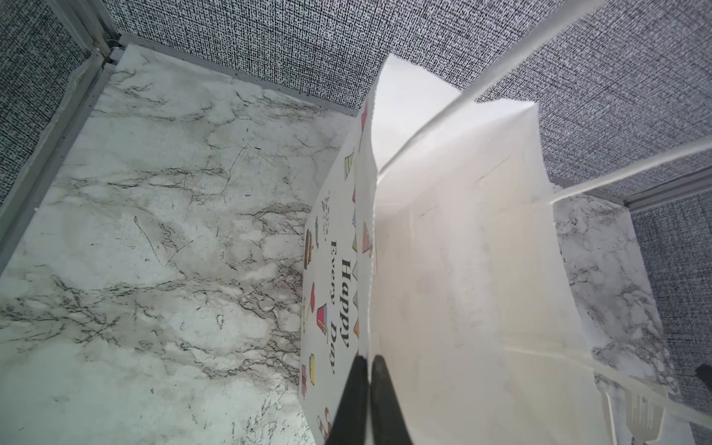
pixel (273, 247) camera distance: 34.3 cm
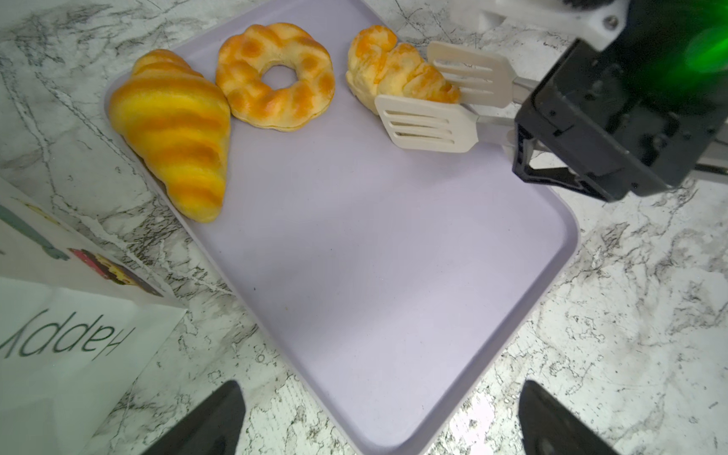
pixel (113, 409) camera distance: 19.8 cm
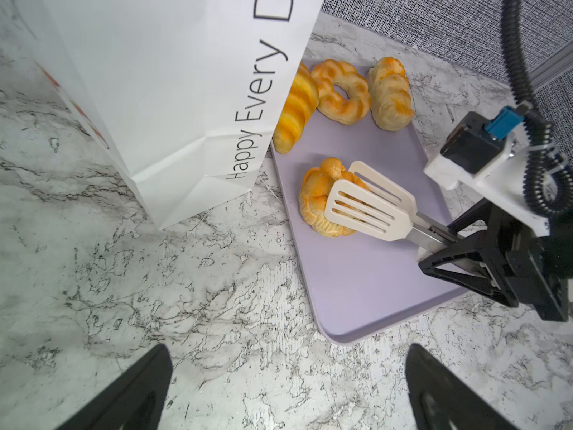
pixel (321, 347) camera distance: 26.3 cm
